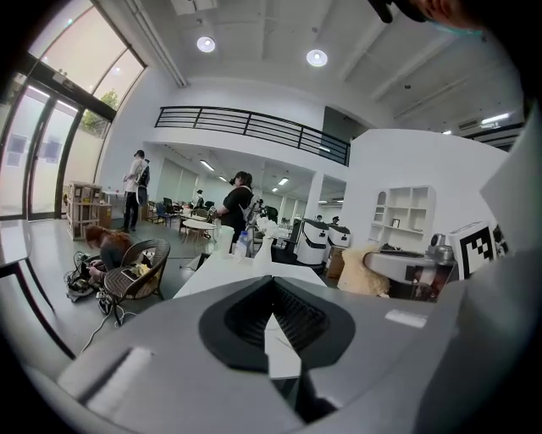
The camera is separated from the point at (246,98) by 9.5 feet.
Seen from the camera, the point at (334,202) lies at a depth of 16.1 feet.
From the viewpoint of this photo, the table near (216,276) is 1.7 feet away.
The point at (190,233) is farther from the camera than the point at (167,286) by 6.7 feet.
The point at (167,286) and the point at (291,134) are 13.6 feet apart.
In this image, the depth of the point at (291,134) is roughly 10.5 feet.
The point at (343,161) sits 11.3 feet from the camera.
